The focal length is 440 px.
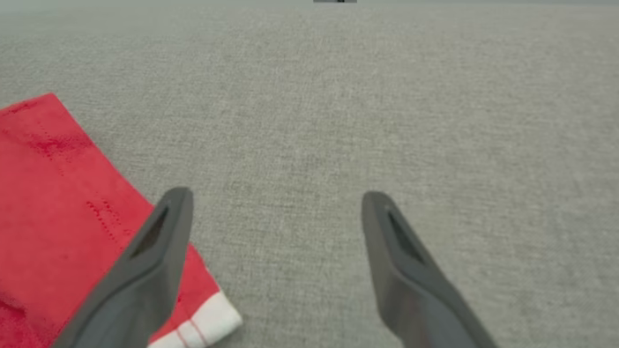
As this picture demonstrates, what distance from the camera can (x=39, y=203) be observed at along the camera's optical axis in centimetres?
15.9

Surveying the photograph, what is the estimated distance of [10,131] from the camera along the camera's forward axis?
17.7cm

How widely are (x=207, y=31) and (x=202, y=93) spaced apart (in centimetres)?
9.2

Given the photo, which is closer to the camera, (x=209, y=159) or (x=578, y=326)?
(x=578, y=326)

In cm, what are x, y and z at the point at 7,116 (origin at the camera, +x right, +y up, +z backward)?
(-13.3, 2.5, -18.1)

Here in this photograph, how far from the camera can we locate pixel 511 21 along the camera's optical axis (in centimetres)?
29.7

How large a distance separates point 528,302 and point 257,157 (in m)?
0.116

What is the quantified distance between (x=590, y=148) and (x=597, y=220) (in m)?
0.043

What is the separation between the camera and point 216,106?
0.729 ft

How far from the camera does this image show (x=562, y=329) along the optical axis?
0.130 metres

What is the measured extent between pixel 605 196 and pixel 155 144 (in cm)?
18.8

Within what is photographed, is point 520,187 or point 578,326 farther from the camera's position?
point 520,187

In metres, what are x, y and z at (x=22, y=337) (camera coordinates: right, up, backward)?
(-0.092, -0.052, -0.130)

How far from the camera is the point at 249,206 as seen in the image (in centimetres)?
16.9

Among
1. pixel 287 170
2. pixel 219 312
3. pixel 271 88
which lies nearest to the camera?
pixel 219 312

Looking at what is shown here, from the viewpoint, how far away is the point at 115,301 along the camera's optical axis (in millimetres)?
72

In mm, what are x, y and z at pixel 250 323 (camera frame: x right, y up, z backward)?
(-18, -46, -133)

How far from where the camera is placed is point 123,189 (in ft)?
0.548

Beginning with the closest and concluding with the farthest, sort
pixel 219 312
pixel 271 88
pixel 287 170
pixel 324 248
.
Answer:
pixel 219 312 → pixel 324 248 → pixel 287 170 → pixel 271 88

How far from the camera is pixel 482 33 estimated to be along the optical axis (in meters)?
0.281

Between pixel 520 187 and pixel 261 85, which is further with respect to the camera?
pixel 261 85

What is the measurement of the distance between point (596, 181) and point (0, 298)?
221 millimetres

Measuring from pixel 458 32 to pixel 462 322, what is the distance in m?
0.250
